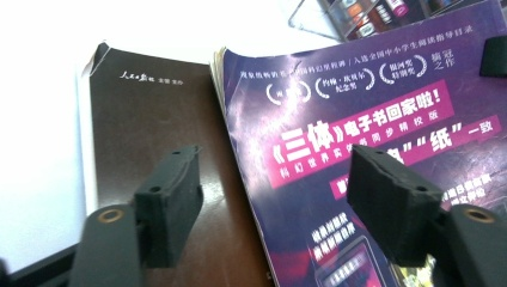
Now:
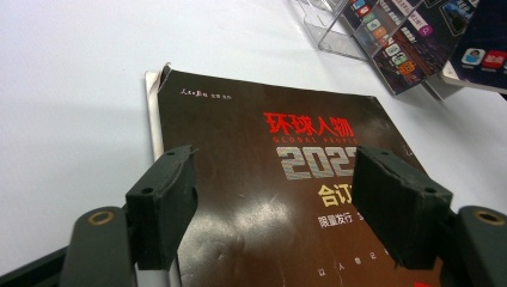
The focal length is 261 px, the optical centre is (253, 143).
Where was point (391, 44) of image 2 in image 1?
[366, 24]
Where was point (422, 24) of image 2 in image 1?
[398, 3]
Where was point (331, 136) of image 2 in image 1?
hidden
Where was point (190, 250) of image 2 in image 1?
hidden
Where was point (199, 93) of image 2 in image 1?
[143, 78]
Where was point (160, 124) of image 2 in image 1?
[92, 116]
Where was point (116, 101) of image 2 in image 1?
[38, 86]
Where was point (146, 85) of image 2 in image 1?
[78, 67]
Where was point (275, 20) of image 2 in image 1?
out of view
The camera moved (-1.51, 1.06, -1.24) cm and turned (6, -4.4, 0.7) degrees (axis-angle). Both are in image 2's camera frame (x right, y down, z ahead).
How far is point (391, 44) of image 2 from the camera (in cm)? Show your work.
Match in image 1: (366, 24)
Lens distortion: small
Without the rotation = (366, 24) rotated by (-6, 4.4, -0.7) degrees = (384, 51)
Disparity in x = 384 - 391 = -7 px, too small to triangulate
Depth ≈ 28.9 cm
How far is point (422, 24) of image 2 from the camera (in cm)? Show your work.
Match in image 1: (398, 3)
Lens distortion: small
Without the rotation = (398, 3) rotated by (-6, 4.4, -0.7) degrees = (416, 29)
Disparity in x = 416 - 422 = -6 px, too small to triangulate
Depth ≈ 27.4 cm
